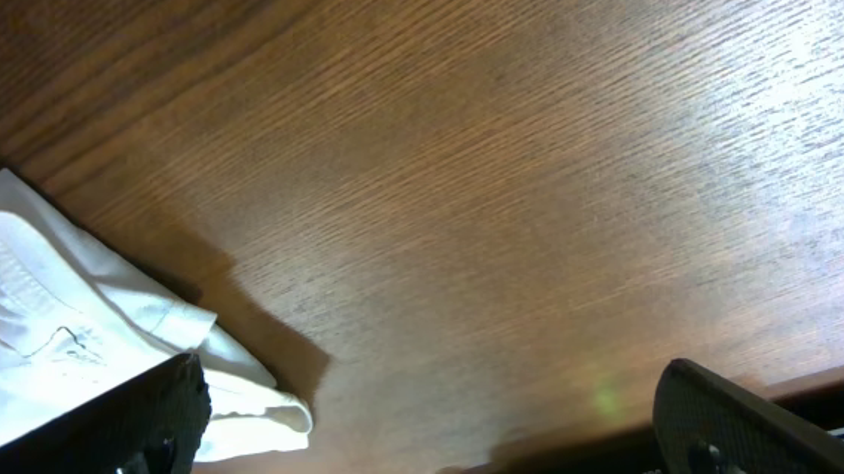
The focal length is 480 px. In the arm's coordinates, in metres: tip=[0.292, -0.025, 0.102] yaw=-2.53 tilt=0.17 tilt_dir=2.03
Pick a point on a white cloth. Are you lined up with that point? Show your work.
White cloth: pixel (70, 323)
Where the gripper would land: (440, 130)
Offset right in the image ≈ -0.178 m
Offset up in the image ≈ -0.097 m
Image right, in the arm's axes = (cos(yaw), sin(yaw)) = (cos(-2.53), sin(-2.53)) = (-0.819, -0.574)
Image up, in the arm's axes = (-sin(yaw), cos(yaw)) = (0.574, -0.819)
Move = offset right × image right + offset up × image up = -0.178 × (-0.819, -0.574) + (-0.097) × (0.574, -0.819) = (0.090, 0.182) m
Target = tip + move = (0.292, -0.025) + (0.090, 0.182) = (0.382, 0.157) m
Distance to move = √(0.090² + 0.182²) = 0.203 m
Lined up (within 0.02 m)? 0.203 ≥ 0.02, so no
